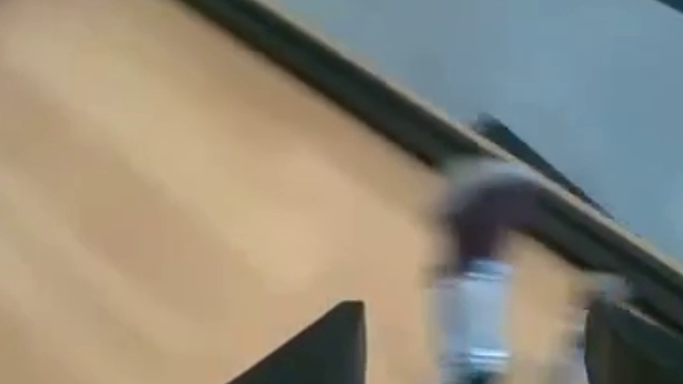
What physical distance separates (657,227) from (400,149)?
115.8 cm

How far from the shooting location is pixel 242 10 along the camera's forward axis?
0.391 m

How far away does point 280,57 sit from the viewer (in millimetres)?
376

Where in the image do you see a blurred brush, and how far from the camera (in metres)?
(474, 307), 0.190 metres

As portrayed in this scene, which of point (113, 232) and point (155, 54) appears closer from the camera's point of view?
point (113, 232)

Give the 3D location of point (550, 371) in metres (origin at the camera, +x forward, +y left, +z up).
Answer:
(0.269, -0.096, -0.083)

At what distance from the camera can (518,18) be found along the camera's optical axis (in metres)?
1.627

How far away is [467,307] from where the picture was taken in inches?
7.45

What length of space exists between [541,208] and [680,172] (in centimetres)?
125.1

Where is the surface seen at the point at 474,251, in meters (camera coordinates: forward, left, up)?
(0.186, -0.041, -0.018)

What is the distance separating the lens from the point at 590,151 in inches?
55.05

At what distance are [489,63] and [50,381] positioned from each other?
4.665ft

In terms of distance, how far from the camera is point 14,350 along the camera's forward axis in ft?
0.993

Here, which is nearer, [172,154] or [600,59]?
[172,154]

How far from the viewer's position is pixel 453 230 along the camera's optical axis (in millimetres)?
184

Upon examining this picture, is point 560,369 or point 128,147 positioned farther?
point 128,147

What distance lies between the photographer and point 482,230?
7.30 inches

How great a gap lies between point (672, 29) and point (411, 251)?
1579mm
